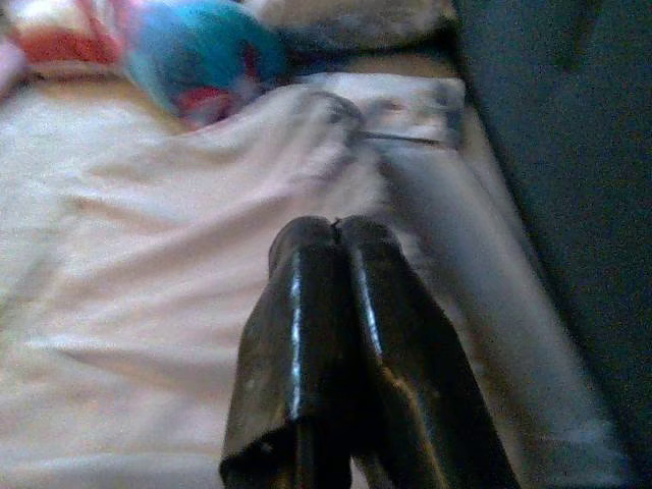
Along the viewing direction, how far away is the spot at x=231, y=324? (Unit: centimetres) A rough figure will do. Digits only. 29
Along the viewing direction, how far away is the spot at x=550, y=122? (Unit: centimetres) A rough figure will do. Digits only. 37
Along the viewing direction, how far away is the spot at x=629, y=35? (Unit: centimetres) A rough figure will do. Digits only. 26
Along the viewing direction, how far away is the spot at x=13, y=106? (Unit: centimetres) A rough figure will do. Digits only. 94
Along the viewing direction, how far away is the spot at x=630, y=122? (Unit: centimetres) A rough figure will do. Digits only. 26
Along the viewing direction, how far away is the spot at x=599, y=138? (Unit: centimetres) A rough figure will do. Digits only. 29
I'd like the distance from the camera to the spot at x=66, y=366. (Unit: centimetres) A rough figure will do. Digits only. 30
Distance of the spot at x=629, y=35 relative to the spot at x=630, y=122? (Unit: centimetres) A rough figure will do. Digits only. 5
